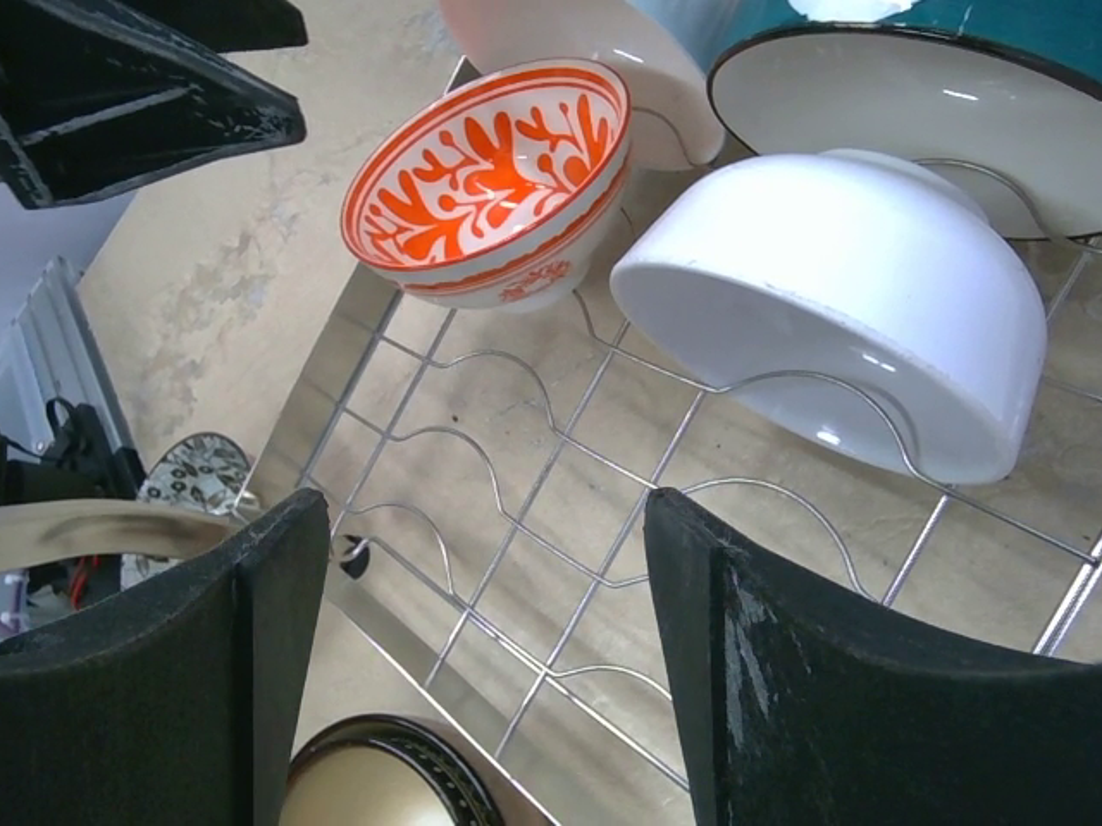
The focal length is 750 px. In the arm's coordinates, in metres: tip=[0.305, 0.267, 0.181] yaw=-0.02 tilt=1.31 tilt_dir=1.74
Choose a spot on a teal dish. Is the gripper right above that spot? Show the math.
Teal dish: at (1051, 90)
Going straight down, the gripper lands at: (749, 593)
Gap right in the picture ≈ 0.114 m
Gap up in the picture ≈ 0.097 m
Picture right, in the arm's axes = (cos(yaw), sin(yaw)) = (cos(-0.02), sin(-0.02)) = (1.000, -0.020)
Picture up, in the arm's axes = (-sin(yaw), cos(yaw)) = (0.020, 1.000)
Move = gap right × picture right + gap up × picture up = 0.114 × (1.000, -0.020) + 0.097 × (0.020, 1.000) = (0.116, 0.095) m
Target = tip + move = (0.305, 0.267) + (0.116, 0.095) = (0.421, 0.362) m
Distance to move = √(0.116² + 0.095²) = 0.150 m
Lined up (within 0.02 m)? 0.150 ≥ 0.02, so no
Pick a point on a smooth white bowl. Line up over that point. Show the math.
Smooth white bowl: at (822, 265)
Going straight down, the gripper lands at: (749, 593)
Gap right in the picture ≈ 0.061 m
Gap up in the picture ≈ 0.060 m
Picture right, in the arm's axes = (cos(yaw), sin(yaw)) = (cos(-0.02), sin(-0.02)) = (1.000, -0.020)
Picture up, in the arm's axes = (-sin(yaw), cos(yaw)) = (0.020, 1.000)
Move = gap right × picture right + gap up × picture up = 0.061 × (1.000, -0.020) + 0.060 × (0.020, 1.000) = (0.062, 0.059) m
Target = tip + move = (0.305, 0.267) + (0.062, 0.059) = (0.367, 0.326) m
Distance to move = √(0.062² + 0.059²) = 0.086 m
Lined up before the move (within 0.02 m)? 0.086 ≥ 0.02, so no
